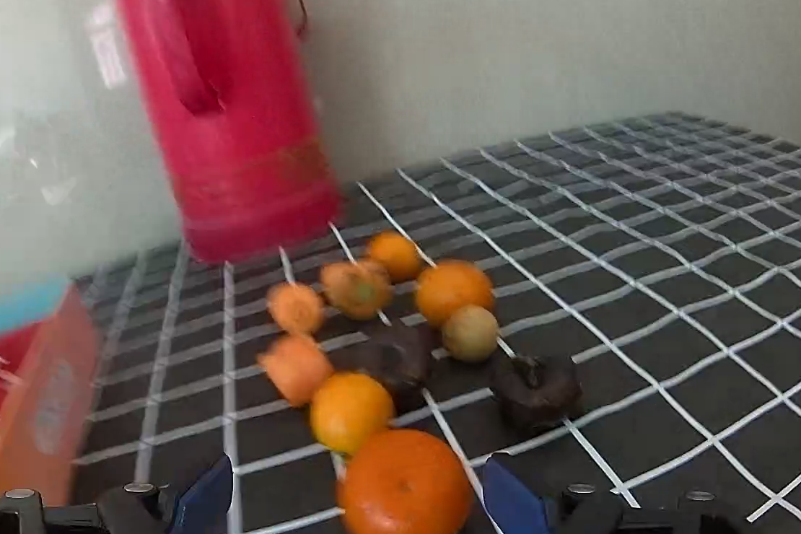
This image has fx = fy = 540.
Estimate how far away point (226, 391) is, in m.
0.28
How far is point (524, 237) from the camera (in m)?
0.36
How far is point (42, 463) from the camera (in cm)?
21.5
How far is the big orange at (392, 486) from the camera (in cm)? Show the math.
Actual size ≈ 4.2 cm
Opposite edges: (351, 458), (458, 530)
Apparent size = √((458 - 351)² + (530 - 458)²) = 129 px
Depth = focal length × actual size / apparent size = 540 × 4.2 / 129 = 17.6 cm
